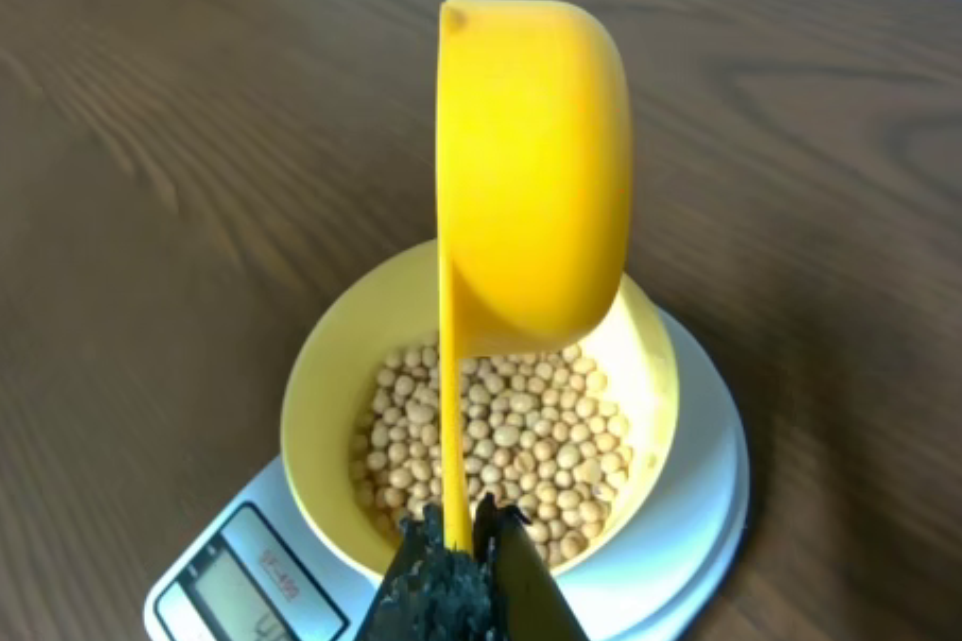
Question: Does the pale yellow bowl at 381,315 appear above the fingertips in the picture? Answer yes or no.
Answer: yes

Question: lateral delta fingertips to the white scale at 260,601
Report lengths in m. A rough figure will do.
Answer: 0.07 meters to the left

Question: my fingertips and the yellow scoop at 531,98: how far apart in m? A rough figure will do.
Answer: 0.07 meters

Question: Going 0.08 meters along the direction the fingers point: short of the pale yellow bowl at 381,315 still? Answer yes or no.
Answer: yes

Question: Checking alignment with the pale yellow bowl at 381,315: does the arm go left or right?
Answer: left

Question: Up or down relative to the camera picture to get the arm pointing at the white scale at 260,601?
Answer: down

